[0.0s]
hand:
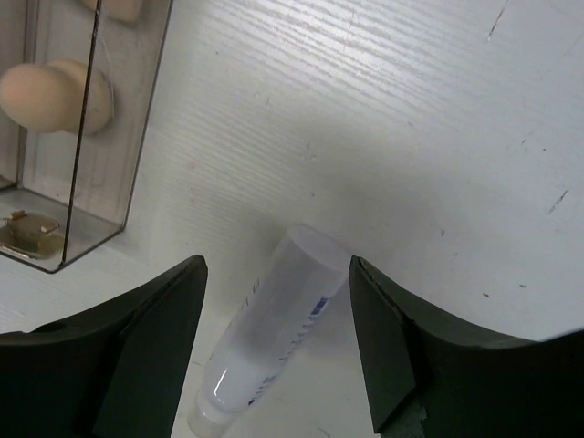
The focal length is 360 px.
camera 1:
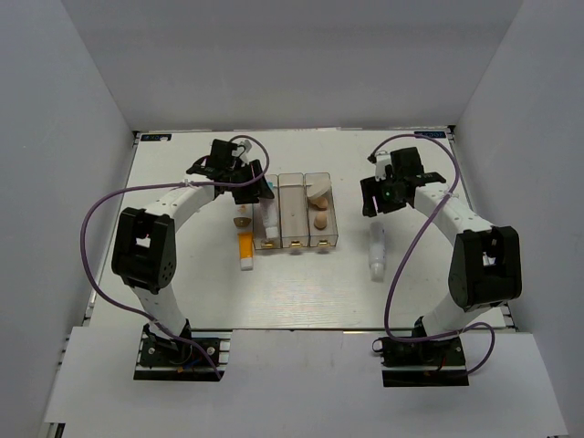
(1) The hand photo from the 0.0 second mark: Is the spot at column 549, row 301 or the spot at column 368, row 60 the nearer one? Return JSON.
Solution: {"result": "spot at column 368, row 60"}
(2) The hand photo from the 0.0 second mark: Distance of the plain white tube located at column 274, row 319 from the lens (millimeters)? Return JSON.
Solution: {"result_mm": 202}
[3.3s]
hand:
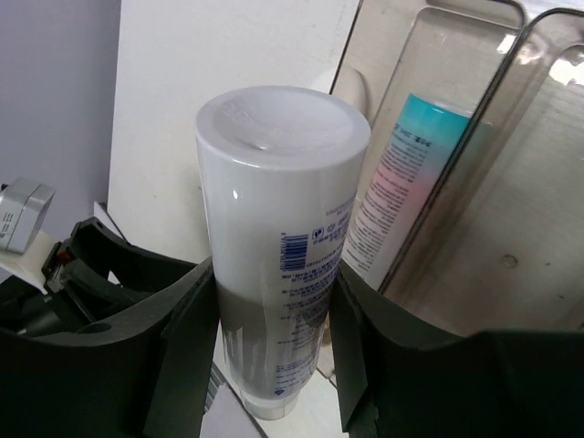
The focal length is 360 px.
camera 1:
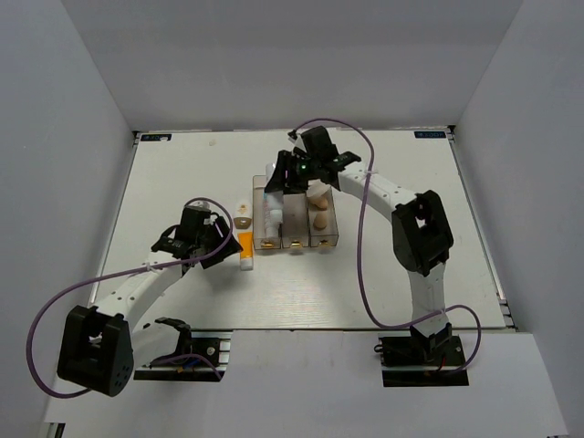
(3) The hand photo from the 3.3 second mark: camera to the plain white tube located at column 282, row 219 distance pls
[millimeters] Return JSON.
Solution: {"result_mm": 88}
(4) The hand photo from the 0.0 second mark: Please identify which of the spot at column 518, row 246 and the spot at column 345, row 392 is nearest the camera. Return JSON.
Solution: {"result": "spot at column 518, row 246"}
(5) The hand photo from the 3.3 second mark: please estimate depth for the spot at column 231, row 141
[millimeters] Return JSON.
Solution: {"result_mm": 85}
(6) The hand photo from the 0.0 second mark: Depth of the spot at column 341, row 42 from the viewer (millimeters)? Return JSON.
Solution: {"result_mm": 188}
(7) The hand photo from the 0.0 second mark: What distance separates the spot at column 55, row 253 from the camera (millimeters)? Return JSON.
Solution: {"result_mm": 196}
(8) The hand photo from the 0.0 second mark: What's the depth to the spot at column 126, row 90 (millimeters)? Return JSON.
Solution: {"result_mm": 209}
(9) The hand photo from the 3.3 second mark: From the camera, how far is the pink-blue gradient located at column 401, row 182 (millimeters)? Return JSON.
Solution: {"result_mm": 195}
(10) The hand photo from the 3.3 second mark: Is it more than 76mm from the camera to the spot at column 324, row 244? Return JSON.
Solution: {"result": true}
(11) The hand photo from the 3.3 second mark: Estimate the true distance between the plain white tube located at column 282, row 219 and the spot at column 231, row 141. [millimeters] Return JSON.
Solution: {"result_mm": 22}
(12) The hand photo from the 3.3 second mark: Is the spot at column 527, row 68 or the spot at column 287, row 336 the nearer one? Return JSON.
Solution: {"result": "spot at column 287, row 336"}
